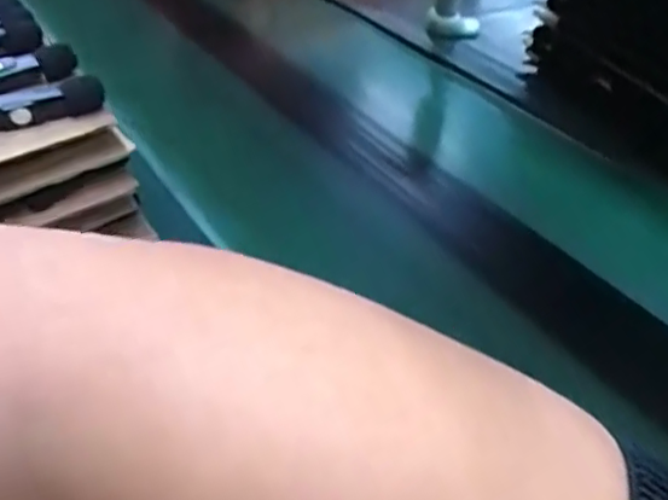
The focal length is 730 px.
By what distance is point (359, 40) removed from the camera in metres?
1.301

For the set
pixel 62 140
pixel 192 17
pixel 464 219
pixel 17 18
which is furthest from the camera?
pixel 192 17

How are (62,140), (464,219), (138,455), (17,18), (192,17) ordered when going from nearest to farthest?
(138,455), (62,140), (17,18), (464,219), (192,17)

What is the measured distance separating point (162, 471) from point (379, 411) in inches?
1.91

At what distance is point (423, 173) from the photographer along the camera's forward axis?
916 millimetres

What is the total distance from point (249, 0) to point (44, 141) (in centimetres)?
86.8

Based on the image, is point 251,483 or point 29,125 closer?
point 251,483

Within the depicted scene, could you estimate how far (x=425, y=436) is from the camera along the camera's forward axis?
0.538ft

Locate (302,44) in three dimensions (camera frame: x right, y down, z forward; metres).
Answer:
(-0.056, -0.366, 1.273)

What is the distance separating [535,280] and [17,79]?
2.048 ft

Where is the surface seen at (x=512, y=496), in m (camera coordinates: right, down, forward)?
(0.042, 0.057, 0.173)

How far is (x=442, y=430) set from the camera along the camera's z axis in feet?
0.545

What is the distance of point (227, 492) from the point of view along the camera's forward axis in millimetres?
159

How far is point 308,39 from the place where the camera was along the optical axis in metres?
1.262

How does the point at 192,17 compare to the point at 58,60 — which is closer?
the point at 58,60

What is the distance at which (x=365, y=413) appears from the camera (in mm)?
162

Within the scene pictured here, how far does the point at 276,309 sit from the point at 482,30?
851 millimetres

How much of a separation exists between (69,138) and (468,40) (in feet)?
2.159

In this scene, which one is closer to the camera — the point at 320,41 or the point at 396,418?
the point at 396,418

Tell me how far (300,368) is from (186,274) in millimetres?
36

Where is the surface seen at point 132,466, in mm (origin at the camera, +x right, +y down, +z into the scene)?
(-43, 46, 157)

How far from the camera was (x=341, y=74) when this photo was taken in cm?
138.3

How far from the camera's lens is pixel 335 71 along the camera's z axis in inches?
54.06
